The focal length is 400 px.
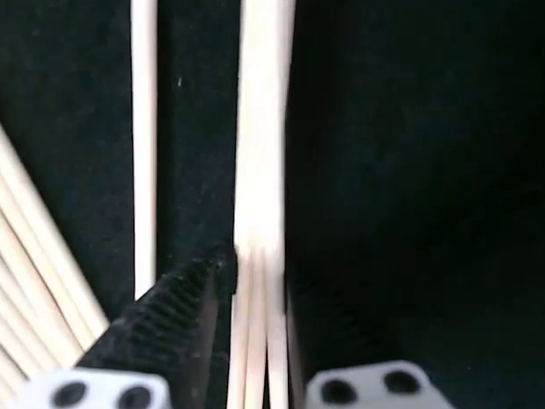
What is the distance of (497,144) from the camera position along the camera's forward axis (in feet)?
0.355

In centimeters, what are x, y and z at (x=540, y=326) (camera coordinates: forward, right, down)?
(12.8, 8.5, 3.9)

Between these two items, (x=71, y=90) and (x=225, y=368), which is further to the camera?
(x=225, y=368)

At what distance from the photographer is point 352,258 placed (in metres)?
0.121

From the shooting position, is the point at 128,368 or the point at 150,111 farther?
the point at 150,111

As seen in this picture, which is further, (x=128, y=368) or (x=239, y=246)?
(x=239, y=246)

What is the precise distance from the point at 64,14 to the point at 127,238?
6.1 centimetres

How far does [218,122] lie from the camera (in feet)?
0.349

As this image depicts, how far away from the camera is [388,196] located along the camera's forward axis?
113 mm

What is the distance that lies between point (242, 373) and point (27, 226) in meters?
0.079

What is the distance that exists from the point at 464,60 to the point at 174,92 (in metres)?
0.074

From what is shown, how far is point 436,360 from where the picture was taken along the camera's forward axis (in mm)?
133

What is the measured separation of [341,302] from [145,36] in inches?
3.22

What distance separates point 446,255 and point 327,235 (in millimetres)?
36

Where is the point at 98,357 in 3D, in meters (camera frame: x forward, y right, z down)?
(0.082, -0.036, 0.031)

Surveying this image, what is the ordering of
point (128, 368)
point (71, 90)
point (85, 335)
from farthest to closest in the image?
point (85, 335) → point (71, 90) → point (128, 368)

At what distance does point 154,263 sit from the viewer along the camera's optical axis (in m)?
0.122

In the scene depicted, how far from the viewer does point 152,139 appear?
0.107m

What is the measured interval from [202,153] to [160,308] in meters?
0.042

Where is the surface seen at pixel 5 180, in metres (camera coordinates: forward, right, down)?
(0.110, -0.074, -0.007)

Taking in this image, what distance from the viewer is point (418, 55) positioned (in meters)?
0.100

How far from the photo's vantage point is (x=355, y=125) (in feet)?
0.349

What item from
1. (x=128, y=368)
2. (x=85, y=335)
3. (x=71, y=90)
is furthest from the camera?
(x=85, y=335)
